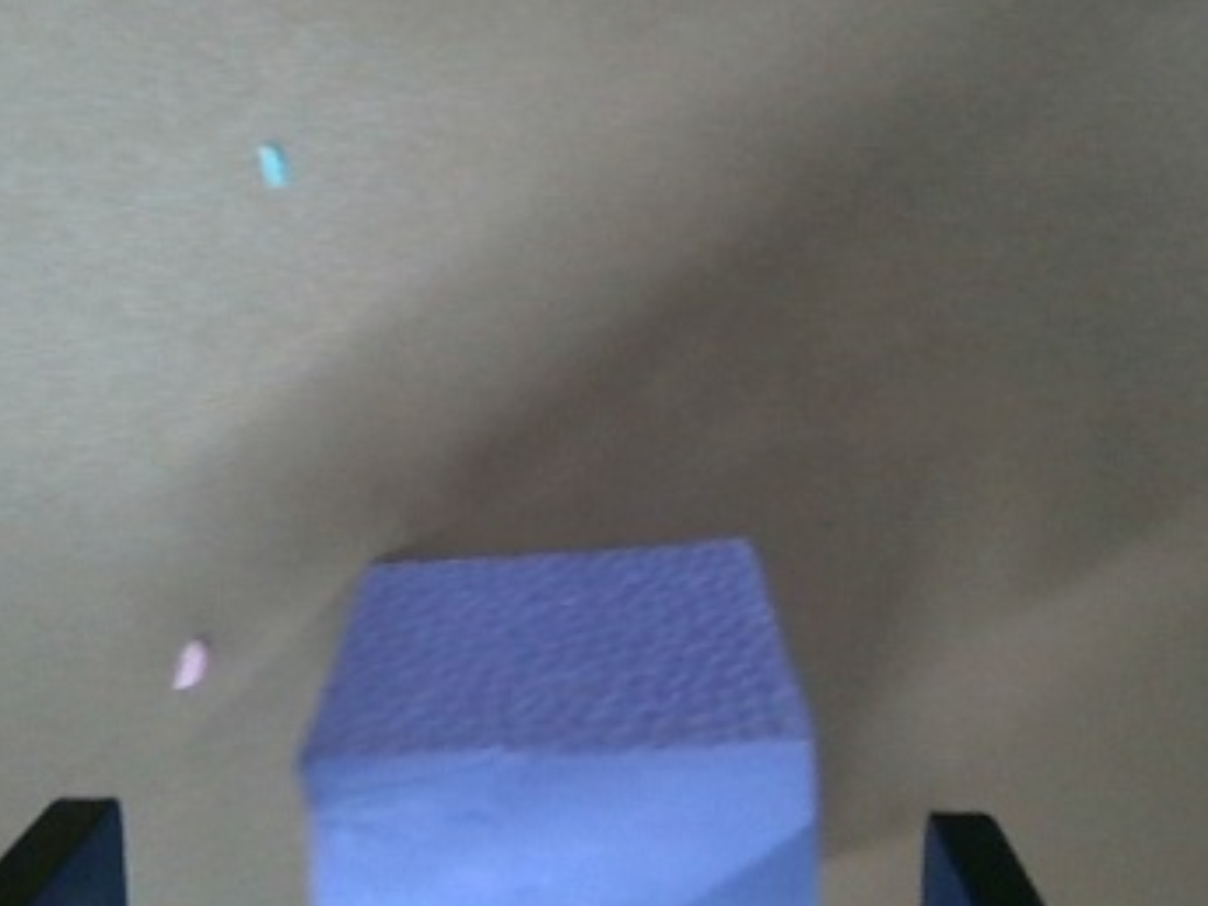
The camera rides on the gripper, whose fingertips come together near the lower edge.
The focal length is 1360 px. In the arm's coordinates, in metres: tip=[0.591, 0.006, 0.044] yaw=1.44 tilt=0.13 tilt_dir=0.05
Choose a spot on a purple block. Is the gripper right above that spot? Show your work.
Purple block: at (568, 858)
Where the gripper would land: (524, 880)
Offset right in the picture: about 0.006 m
Offset up in the picture: about 0.011 m
Picture right, in the arm's axes = (cos(yaw), sin(yaw)) = (cos(1.44), sin(1.44)) = (0.130, 0.991)
Picture up, in the arm's axes = (-sin(yaw), cos(yaw)) = (-0.991, 0.130)
Move = offset right * picture right + offset up * picture up = 0.006 * (0.130, 0.991) + 0.011 * (-0.991, 0.130) = (-0.010, 0.007) m
Goal = tip + move = (0.591, 0.006) + (-0.010, 0.007) = (0.581, 0.013) m
Distance to move = sqrt((-0.010)^2 + 0.007^2) = 0.012 m
Lined up (within 0.02 m)? 0.012 < 0.02, so yes
